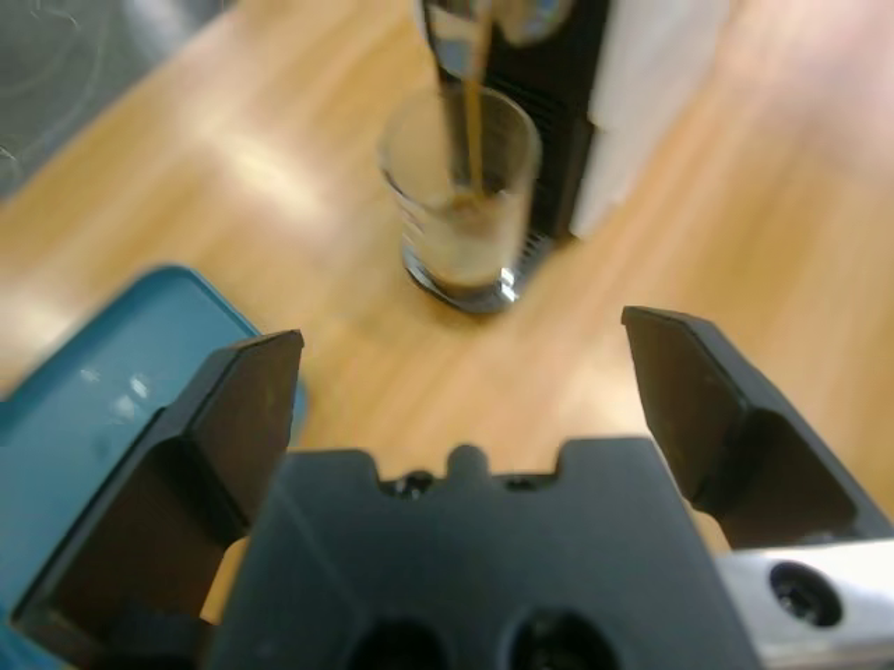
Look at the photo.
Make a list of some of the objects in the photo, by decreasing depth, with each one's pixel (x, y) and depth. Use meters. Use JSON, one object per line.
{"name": "blue tray", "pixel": [67, 425], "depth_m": 0.271}
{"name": "clear glass cup", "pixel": [464, 237], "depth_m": 0.201}
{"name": "black coffee machine", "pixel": [544, 55], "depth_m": 0.172}

